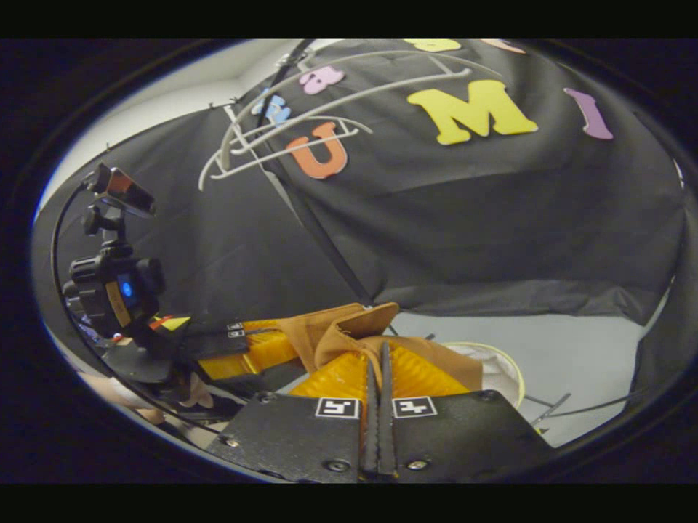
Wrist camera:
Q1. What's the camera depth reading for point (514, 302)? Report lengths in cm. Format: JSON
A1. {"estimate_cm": 76.6}

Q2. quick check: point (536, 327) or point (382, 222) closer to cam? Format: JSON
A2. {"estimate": "point (536, 327)"}

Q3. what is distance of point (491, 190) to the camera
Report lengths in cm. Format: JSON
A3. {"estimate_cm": 64.8}

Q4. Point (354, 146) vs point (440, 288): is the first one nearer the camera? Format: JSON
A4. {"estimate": true}

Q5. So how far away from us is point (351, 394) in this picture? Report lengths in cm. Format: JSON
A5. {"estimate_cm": 8.2}

